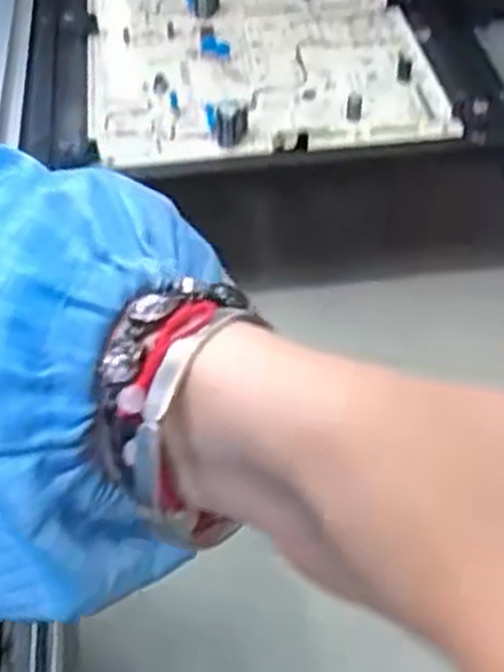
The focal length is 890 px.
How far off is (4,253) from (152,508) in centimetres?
7.1

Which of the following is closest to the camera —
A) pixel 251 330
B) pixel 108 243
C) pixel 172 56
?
pixel 251 330

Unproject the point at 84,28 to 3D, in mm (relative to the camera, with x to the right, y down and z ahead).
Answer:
(-106, -195, 552)

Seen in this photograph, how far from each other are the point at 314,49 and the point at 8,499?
41.5 cm

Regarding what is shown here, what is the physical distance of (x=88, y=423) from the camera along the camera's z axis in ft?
0.696

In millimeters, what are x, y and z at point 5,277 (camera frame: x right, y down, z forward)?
(-59, -14, 209)

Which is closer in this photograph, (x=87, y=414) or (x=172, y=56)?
(x=87, y=414)

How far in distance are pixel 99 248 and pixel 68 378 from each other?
0.114 ft

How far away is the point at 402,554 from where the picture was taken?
0.158 metres

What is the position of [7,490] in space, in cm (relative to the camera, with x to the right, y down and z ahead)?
(-5.8, 3.6, 20.9)

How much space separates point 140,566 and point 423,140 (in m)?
0.318

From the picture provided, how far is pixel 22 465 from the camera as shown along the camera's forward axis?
20.8cm

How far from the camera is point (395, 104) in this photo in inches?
19.57

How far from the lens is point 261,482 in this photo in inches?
7.36

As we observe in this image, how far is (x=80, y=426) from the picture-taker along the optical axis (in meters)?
0.212

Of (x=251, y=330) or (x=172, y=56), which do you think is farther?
(x=172, y=56)

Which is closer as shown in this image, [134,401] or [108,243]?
[134,401]

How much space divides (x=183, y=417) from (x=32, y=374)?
0.037 meters

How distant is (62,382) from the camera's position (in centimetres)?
21.0

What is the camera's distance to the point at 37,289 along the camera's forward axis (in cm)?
20.9

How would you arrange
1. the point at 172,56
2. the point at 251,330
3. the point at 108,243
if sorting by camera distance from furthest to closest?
the point at 172,56, the point at 108,243, the point at 251,330

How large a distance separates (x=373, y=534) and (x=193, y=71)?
16.64 inches

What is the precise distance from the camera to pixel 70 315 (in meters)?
0.211
